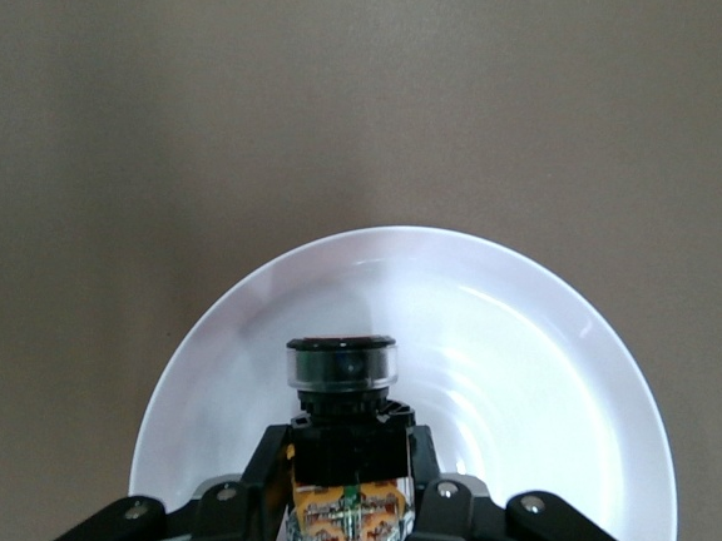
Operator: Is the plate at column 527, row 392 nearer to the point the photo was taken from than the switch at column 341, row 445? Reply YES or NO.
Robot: NO
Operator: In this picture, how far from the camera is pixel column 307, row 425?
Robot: 5.7 inches
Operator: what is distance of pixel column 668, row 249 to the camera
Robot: 7.4 inches
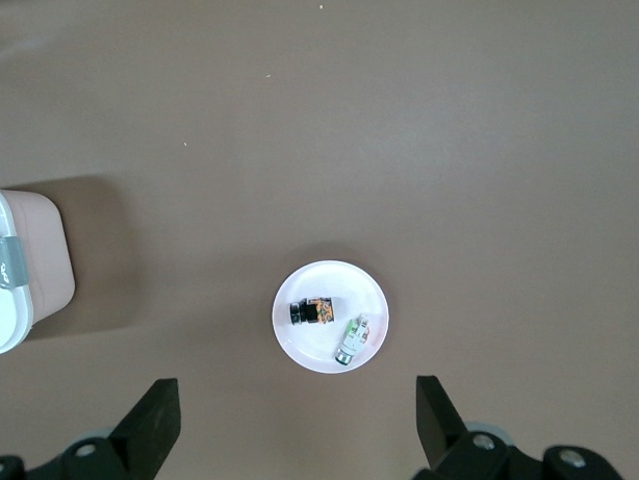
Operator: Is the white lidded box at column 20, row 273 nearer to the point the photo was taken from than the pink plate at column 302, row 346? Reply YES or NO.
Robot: YES
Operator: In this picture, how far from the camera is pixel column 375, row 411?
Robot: 26.5 inches
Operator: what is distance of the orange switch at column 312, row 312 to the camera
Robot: 24.8 inches
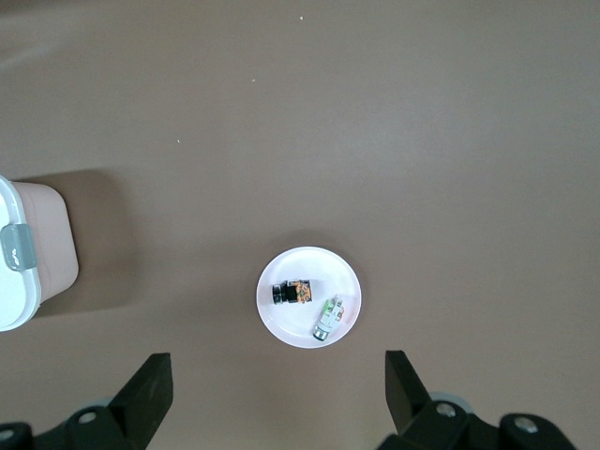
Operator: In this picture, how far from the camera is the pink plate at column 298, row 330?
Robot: 25.9 inches
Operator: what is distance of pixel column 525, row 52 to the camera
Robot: 23.4 inches
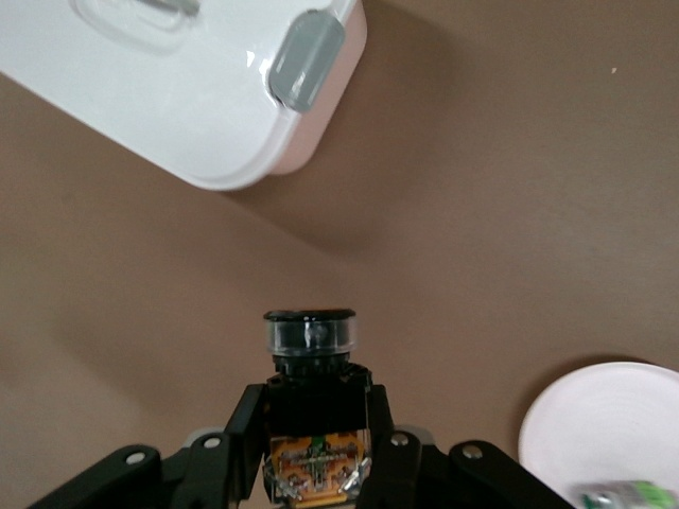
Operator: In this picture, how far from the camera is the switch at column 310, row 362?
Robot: 5.5 inches
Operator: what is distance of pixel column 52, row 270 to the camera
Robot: 21.6 inches
